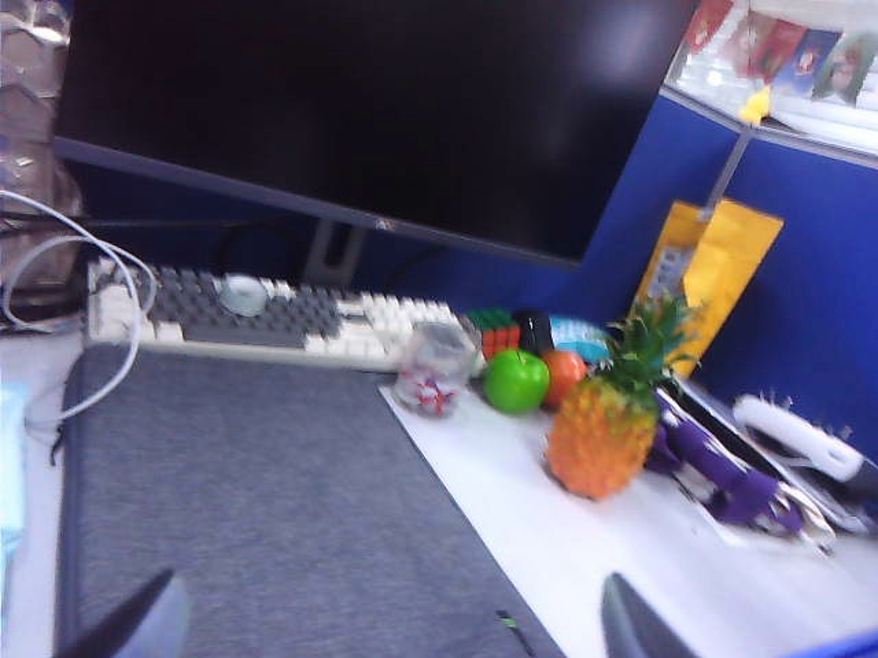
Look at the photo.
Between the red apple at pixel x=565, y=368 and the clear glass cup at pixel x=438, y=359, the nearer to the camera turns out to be the clear glass cup.
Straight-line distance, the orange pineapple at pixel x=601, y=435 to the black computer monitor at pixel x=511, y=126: 35.0 centimeters.
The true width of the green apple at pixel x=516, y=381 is 7.6 centimeters.
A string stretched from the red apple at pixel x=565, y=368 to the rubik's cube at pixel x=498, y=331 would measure 9.8 centimeters.
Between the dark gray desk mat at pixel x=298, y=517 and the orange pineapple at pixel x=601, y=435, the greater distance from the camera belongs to the orange pineapple.
